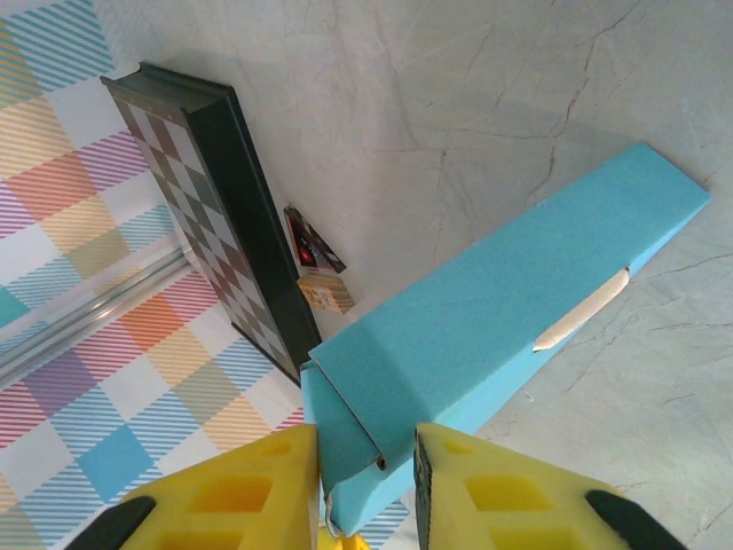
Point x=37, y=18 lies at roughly 17.3 in from the camera.
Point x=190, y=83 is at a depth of 14.2 in.
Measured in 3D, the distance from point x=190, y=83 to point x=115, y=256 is 20.3 in.
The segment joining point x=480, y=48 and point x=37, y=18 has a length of 19.1 in.
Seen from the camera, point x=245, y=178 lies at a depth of 14.6 in.
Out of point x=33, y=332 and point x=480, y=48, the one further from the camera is point x=33, y=332.
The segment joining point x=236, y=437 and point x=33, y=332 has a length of 15.4 in.
